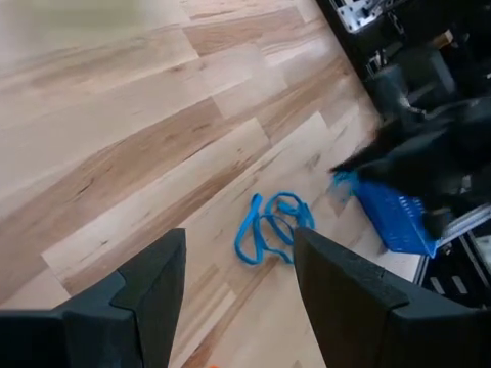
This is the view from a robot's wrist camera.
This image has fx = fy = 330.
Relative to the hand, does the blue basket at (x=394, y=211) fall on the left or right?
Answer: right
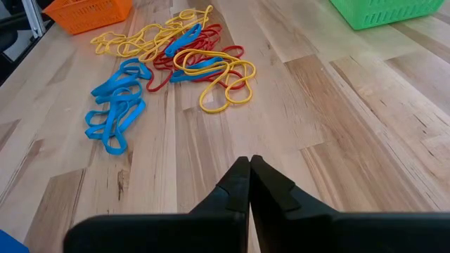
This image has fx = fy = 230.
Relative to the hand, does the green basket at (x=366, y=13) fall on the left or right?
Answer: right
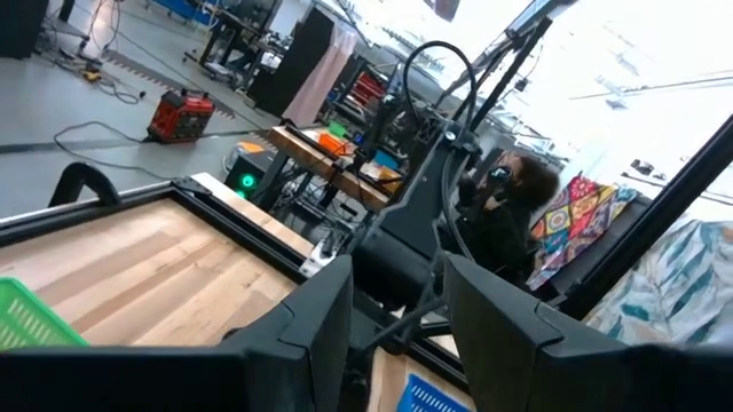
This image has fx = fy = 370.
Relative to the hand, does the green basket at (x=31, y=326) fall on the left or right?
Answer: left
